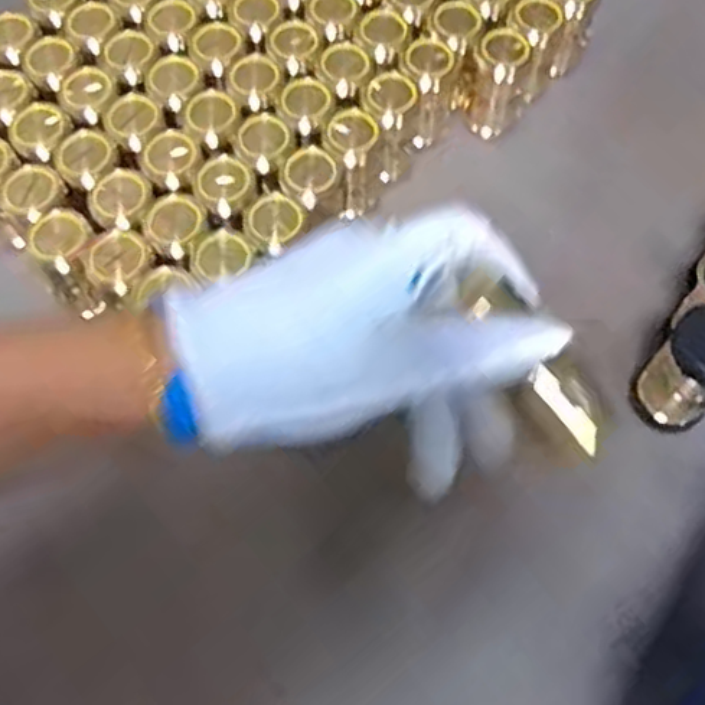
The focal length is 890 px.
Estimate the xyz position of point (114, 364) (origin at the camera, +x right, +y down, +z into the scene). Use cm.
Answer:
(-7.7, 0.2, 29.0)

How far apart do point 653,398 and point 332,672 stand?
19.4 cm

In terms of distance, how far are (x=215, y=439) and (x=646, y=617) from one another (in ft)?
0.752

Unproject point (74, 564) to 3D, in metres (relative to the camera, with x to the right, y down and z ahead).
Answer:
(-0.122, 0.089, 0.405)

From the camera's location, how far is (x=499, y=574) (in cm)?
41.9

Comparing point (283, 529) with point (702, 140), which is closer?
point (283, 529)

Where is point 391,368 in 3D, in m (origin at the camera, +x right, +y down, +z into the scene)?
(0.012, 0.003, 0.284)

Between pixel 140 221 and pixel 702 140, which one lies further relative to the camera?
pixel 702 140

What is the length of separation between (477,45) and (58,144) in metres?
0.229

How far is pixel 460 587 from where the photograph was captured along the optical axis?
0.418 metres

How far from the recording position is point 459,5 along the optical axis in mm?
474

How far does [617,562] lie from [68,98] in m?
0.351

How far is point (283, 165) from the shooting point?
433mm

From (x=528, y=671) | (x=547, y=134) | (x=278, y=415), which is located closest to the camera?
(x=278, y=415)

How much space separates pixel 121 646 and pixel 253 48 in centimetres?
30.2

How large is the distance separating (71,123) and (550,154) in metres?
0.283

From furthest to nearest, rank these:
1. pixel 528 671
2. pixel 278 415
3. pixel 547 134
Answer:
pixel 547 134 → pixel 528 671 → pixel 278 415

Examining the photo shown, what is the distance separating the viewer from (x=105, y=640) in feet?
1.321

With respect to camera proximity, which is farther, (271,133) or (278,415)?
(271,133)

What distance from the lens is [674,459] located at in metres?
0.443

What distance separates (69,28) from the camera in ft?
1.551

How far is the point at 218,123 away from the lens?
447mm

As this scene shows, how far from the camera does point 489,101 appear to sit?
493 millimetres
